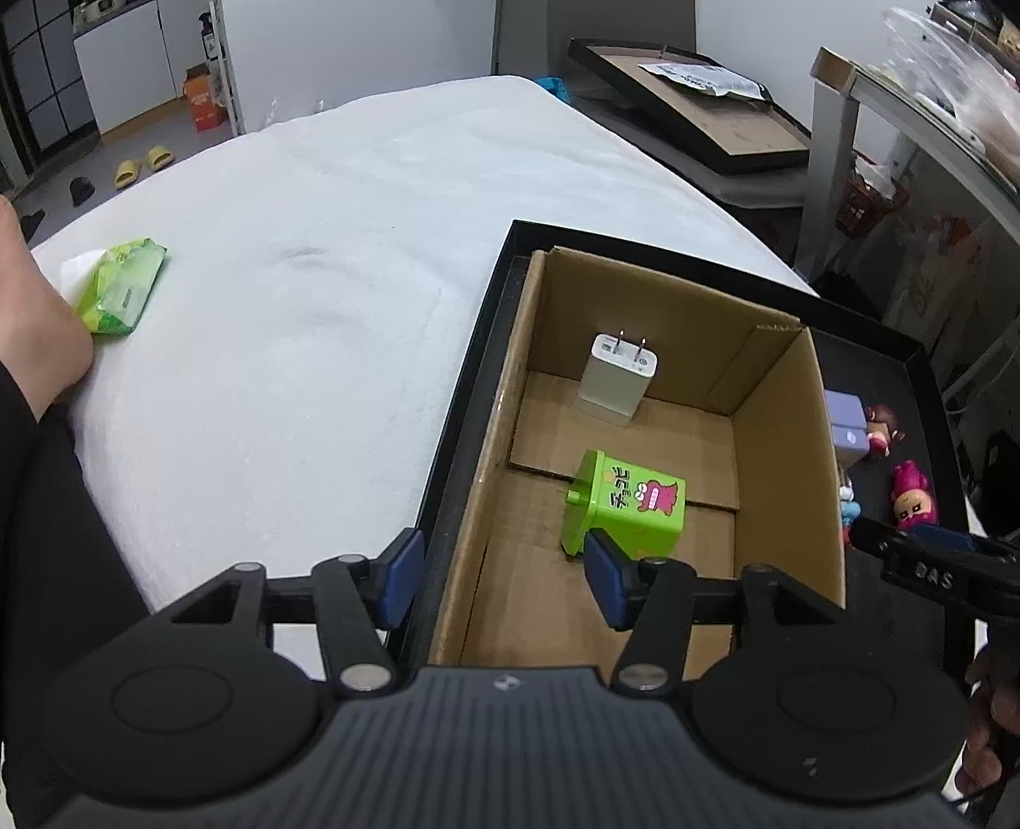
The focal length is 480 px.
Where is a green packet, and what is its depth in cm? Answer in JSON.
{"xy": [118, 286], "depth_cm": 29.9}
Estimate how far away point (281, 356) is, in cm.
30.2
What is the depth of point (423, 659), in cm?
21.2
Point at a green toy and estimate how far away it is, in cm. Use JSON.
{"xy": [625, 499], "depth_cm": 20.8}
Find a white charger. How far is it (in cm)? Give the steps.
Pixel: (618, 375)
Edge pixels: (585, 365), (646, 388)
Apparent size = sqrt((646 - 585)**2 + (388 - 365)**2) = 65 px
Physical size ~ 3.6 cm
Distance = focal length * physical size / apparent size = 480 * 3.6 / 65 = 26.6 cm
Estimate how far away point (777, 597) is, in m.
0.08
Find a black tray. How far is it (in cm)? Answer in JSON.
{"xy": [869, 361], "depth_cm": 34.2}
